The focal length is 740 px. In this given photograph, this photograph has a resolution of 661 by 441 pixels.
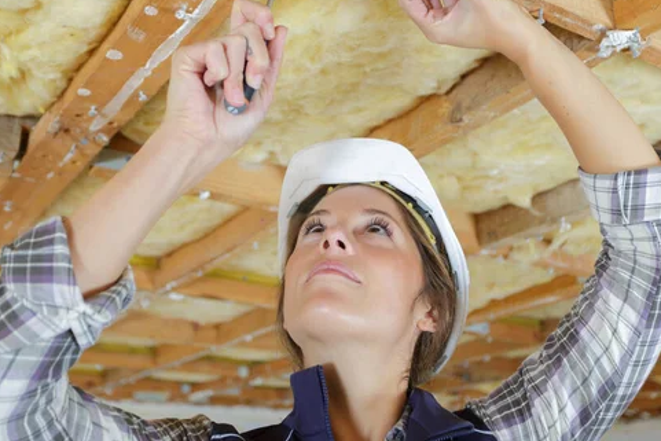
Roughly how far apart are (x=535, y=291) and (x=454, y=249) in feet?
7.48

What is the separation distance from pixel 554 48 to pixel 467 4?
15 cm

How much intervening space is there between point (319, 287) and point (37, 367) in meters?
0.45

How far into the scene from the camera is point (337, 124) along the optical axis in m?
2.09

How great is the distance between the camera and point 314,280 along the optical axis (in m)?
1.14

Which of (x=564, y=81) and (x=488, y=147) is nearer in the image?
(x=564, y=81)

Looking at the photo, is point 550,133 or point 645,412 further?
point 645,412

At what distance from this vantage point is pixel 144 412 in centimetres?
611

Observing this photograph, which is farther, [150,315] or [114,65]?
[150,315]

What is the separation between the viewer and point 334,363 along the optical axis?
116cm

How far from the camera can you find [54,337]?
30.6 inches

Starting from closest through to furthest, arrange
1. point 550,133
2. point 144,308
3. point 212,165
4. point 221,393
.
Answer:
point 212,165, point 550,133, point 144,308, point 221,393

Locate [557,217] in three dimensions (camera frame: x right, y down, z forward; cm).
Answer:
(77, -1, 251)

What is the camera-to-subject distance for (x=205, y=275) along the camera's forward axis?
3450 millimetres

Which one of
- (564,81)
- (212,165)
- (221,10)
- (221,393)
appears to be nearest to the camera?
(212,165)

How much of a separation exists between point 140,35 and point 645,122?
4.55 ft

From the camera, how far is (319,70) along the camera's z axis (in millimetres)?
1836

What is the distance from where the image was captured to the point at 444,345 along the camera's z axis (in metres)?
1.43

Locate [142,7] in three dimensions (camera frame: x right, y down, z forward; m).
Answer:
(-0.36, -0.41, 1.43)

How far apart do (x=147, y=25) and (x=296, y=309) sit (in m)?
0.69

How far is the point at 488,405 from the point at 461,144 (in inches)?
46.2

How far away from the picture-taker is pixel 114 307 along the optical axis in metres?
0.81

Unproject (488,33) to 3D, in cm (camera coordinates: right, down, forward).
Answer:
(25, -29, 116)
